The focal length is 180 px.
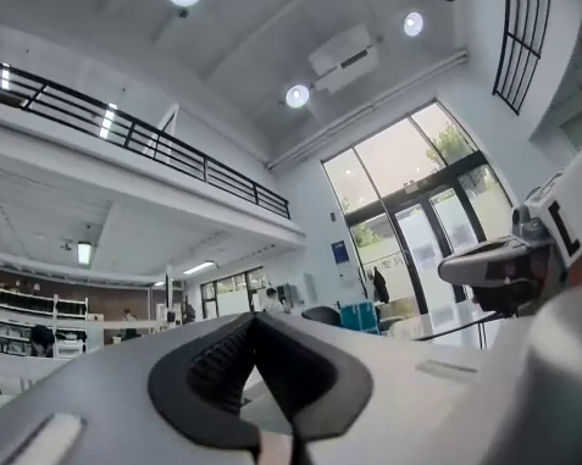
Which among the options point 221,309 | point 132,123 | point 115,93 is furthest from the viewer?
point 221,309

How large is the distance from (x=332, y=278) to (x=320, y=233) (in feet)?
3.65

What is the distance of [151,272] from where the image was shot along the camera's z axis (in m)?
4.69

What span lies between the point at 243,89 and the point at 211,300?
23.108 ft

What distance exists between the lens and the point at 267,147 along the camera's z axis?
17.509 feet

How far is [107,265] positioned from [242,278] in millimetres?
4086

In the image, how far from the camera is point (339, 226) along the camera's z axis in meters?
4.40

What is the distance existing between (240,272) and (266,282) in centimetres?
136.1

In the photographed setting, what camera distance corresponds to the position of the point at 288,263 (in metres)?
4.80

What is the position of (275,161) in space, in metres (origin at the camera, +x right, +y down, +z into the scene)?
(-0.419, -2.062, 5.126)

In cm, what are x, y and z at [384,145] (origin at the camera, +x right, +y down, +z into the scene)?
(251.2, -219.6, 441.6)

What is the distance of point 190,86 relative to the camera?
118.85 inches

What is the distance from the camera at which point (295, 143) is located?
5232 millimetres

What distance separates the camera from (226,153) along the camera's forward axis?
375.3 cm

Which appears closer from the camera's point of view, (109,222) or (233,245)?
(109,222)

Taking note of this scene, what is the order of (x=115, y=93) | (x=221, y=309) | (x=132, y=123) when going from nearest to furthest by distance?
(x=132, y=123)
(x=115, y=93)
(x=221, y=309)

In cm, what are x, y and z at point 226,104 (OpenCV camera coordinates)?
(-157.9, -340.2, 400.9)

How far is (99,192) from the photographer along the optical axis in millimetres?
1175

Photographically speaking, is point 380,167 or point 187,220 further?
point 380,167

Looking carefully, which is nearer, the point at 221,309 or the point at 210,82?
the point at 210,82

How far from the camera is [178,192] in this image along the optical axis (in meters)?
1.93

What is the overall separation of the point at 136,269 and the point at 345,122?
23.202 ft

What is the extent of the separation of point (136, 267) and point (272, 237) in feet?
13.21
